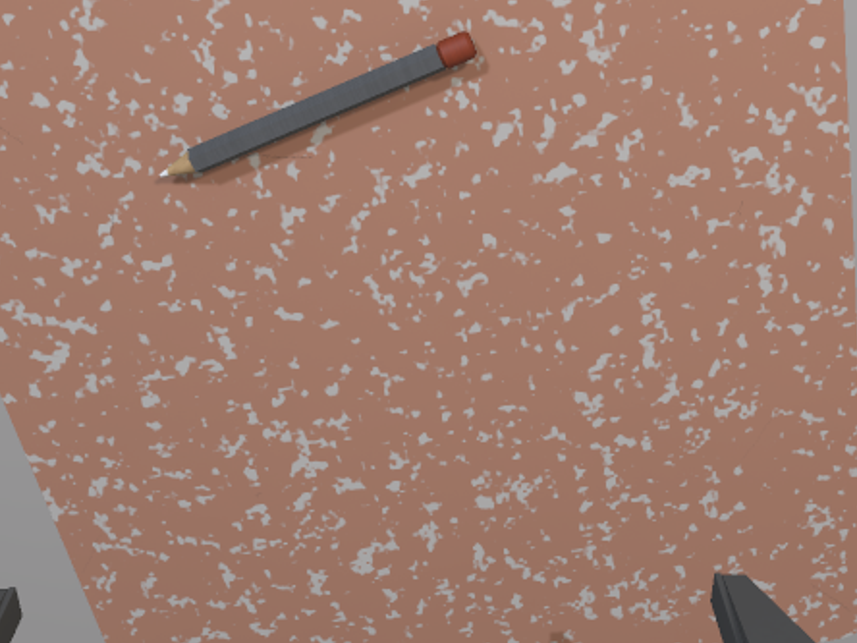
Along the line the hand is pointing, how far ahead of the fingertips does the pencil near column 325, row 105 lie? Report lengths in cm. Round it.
Approximately 15 cm

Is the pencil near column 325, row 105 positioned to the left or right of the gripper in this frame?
Left

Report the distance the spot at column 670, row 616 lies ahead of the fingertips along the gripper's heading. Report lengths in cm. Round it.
Approximately 15 cm

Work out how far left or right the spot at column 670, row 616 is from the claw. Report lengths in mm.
Right 85 mm

